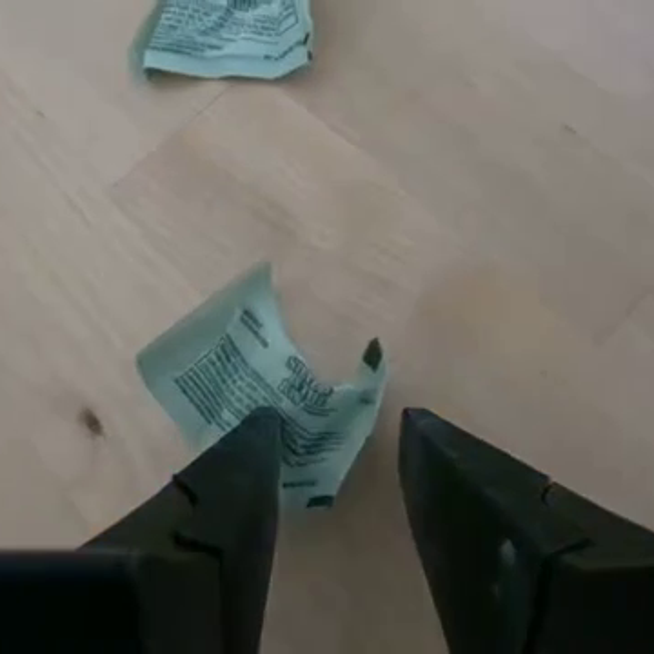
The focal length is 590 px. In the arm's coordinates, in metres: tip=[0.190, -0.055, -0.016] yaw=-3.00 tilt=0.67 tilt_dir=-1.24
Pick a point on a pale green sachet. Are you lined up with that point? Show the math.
Pale green sachet: at (224, 366)
Where the gripper would land if lowered vertically: (338, 431)
Gap right in the image ≈ -0.021 m
Gap up in the image ≈ 0.012 m
Image right, in the arm's axes = (cos(yaw), sin(yaw)) = (cos(-3.00), sin(-3.00)) = (-0.990, -0.141)
Image up, in the arm's axes = (-sin(yaw), cos(yaw)) = (0.141, -0.990)
Move = gap right × image right + gap up × image up = -0.021 × (-0.990, -0.141) + 0.012 × (0.141, -0.990) = (0.022, -0.009) m
New position = tip + move = (0.190, -0.055) + (0.022, -0.009) = (0.212, -0.064) m
Distance to move = √(0.022² + (-0.009)²) = 0.024 m
Lined up (within 0.02 m)? 0.024 ≥ 0.02, so no
